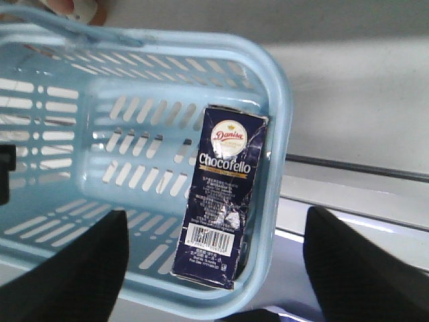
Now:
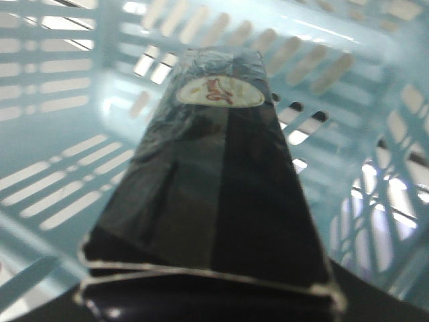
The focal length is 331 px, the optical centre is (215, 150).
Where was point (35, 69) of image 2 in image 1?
[38, 152]
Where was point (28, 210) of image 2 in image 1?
[41, 239]
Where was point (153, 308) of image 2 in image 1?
on the gripper
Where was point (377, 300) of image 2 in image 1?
on the gripper
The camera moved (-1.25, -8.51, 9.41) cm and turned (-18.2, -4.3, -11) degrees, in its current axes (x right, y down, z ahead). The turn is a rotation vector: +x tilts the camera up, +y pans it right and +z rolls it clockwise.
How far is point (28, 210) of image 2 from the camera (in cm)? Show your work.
In image 1: (41, 239)
Lens distortion: small
With the camera's turn undone = (41, 239) rotated by (18.2, 4.3, 11) degrees = (71, 101)
Shift in y = 101 - 210 = -109 px
Pixels from centre = 101 - 150 = -49 px
Depth = (focal length · move down - pixels from centre · move ahead) / shift = (331 · (-8.51) - (-49) · 9.41) / (-109) = (-2816.81 - (-461.09)) / (-109) = -2355.72 / (-109) = 21.6 cm
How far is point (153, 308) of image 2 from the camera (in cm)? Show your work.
In image 1: it moves with the camera, so can't triangulate
Depth ≈ 6.3 cm
